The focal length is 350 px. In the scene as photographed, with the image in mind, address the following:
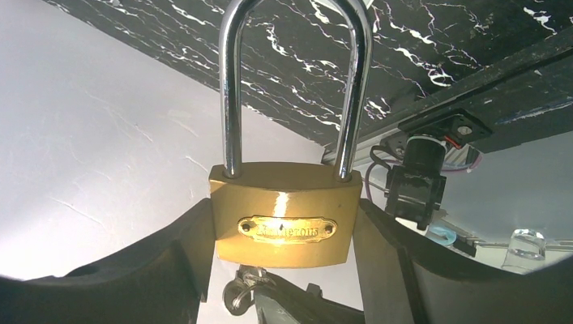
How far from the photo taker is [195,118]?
0.772 metres

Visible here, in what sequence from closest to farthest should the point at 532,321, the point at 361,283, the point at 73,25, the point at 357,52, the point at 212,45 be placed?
the point at 532,321, the point at 357,52, the point at 361,283, the point at 212,45, the point at 73,25

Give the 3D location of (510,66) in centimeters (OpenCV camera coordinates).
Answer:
(25.0, -10.6, 38.5)

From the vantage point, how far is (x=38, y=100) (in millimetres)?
672

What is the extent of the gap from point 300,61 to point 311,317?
0.413m

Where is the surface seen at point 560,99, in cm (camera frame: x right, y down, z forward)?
(31.8, -7.3, 39.8)

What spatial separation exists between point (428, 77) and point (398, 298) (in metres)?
0.420

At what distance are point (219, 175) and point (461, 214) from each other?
0.875 meters

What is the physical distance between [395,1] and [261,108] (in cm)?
40.8

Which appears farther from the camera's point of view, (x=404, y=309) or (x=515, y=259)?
(x=515, y=259)

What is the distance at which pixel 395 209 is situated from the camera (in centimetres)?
52.5

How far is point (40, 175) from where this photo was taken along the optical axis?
2.143 feet

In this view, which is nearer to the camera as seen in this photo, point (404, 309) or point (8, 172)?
point (404, 309)

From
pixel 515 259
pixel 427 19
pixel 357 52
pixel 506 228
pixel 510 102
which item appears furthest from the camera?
pixel 506 228

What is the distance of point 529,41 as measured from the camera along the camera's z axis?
34.6 cm

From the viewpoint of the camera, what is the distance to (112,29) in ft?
2.129

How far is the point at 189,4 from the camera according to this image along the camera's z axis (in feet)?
1.627

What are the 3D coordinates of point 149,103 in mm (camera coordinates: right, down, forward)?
(-289, -124, 744)

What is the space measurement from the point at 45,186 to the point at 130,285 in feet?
2.370

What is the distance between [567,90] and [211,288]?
67.2 cm

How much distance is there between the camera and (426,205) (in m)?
0.501

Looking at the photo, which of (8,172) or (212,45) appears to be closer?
(212,45)

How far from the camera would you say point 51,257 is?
2.090 ft
